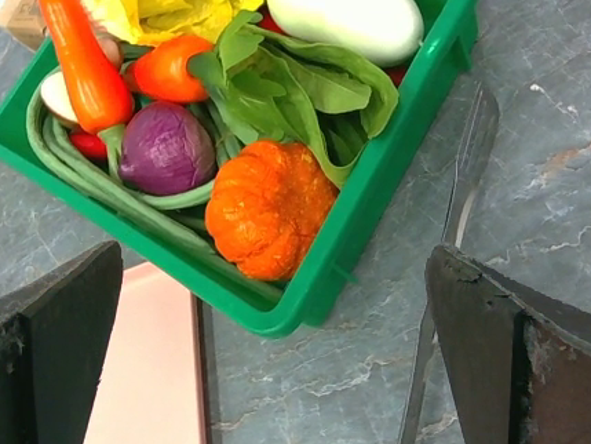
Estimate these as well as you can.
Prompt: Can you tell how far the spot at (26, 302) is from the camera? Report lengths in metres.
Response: Roughly 0.101 m from the viewpoint.

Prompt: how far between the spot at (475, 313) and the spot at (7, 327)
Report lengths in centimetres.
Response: About 9.1 cm, straight-line.

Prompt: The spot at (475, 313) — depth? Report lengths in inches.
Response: Close to 4.6 in.

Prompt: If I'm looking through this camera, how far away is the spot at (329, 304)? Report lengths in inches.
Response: Somewhere near 12.3 in.

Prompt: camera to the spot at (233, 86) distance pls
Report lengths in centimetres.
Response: About 31.1 cm.

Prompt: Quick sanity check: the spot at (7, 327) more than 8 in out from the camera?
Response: No

